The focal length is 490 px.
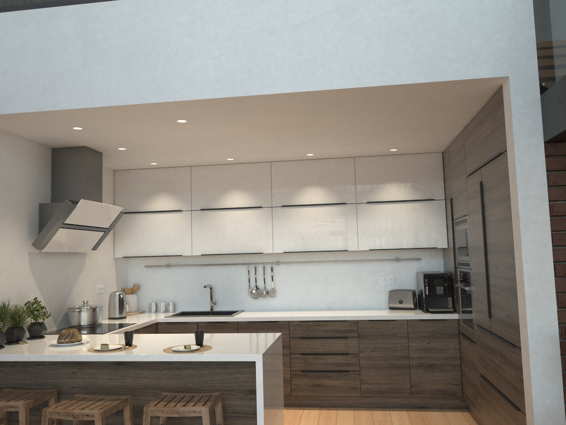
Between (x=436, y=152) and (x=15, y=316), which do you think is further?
(x=436, y=152)

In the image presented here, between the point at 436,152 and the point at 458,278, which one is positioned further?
the point at 436,152

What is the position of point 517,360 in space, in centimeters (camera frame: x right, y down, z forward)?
(137, 86, 287)

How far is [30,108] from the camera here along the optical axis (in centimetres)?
321

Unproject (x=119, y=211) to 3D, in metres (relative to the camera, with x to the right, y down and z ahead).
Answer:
(-1.53, -0.01, 4.59)

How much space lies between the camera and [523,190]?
2736 mm

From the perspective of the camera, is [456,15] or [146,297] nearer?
[456,15]

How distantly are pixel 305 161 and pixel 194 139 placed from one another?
4.50 ft

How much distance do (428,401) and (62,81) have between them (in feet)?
13.1

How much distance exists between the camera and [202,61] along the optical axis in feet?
10.1

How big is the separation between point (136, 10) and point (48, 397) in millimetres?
2527

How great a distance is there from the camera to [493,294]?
10.8ft

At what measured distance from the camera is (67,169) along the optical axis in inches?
165

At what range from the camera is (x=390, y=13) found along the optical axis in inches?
115

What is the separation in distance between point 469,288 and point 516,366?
112 centimetres

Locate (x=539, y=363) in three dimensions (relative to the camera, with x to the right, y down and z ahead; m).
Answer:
(1.39, 0.82, 2.65)

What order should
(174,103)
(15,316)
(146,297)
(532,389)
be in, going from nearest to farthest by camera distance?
1. (532,389)
2. (174,103)
3. (15,316)
4. (146,297)

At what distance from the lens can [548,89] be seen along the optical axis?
2.76 meters

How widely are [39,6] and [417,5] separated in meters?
2.46

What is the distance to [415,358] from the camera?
4.46 meters

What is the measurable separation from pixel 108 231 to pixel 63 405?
6.87 ft

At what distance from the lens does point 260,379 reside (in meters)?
2.85

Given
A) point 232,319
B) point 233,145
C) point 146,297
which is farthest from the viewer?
point 146,297
